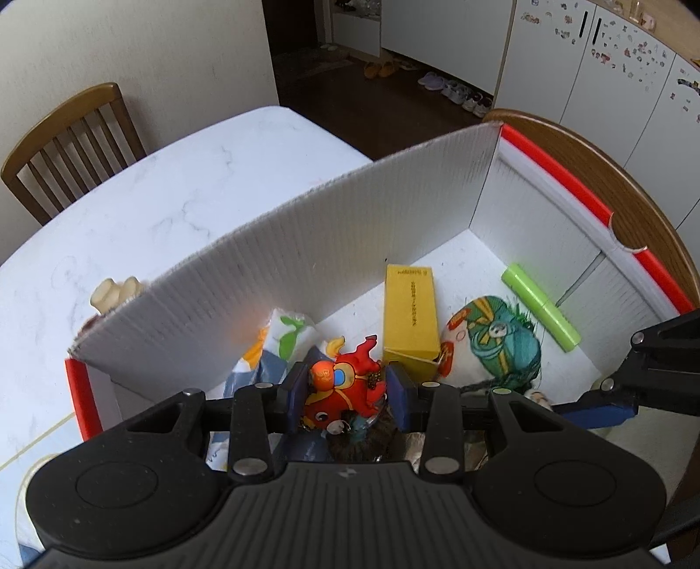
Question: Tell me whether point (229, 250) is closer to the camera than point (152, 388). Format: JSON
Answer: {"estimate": true}

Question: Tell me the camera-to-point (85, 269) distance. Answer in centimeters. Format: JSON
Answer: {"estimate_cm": 27.0}

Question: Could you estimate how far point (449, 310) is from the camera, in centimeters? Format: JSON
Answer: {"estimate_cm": 23.2}

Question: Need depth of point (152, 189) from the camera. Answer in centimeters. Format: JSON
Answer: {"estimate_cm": 32.2}

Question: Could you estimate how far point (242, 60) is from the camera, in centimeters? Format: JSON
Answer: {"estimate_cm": 88.3}

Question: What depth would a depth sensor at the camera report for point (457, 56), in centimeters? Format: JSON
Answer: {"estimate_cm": 151.3}

